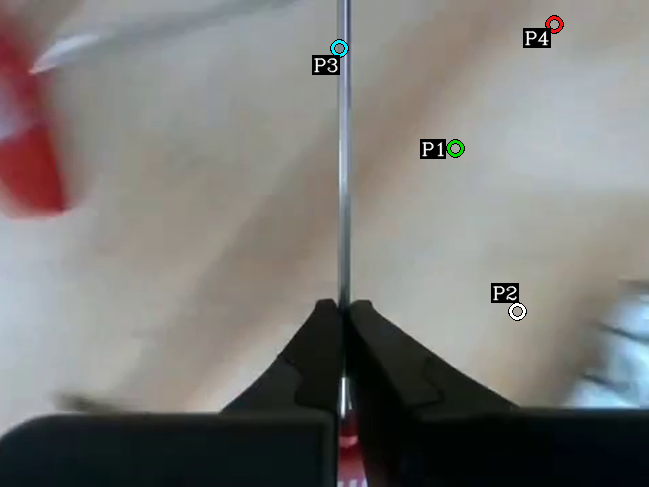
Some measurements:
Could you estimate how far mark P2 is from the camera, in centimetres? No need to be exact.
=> 21 cm
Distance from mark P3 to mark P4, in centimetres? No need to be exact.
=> 9 cm
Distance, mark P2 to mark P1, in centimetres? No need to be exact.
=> 9 cm
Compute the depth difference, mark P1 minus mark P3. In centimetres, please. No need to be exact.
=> 3 cm
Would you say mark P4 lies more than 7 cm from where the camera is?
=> Yes
